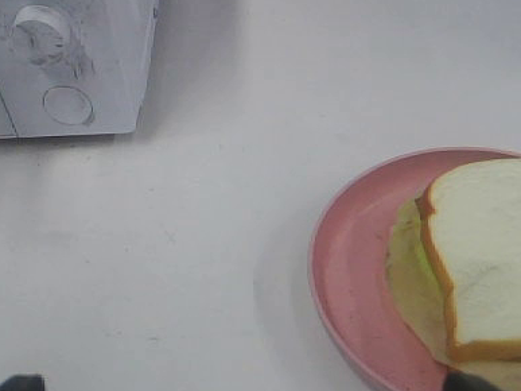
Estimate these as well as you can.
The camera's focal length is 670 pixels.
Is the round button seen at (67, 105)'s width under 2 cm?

No.

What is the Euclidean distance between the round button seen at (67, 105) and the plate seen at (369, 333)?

27.5 cm.

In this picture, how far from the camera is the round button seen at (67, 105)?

49.9 cm.

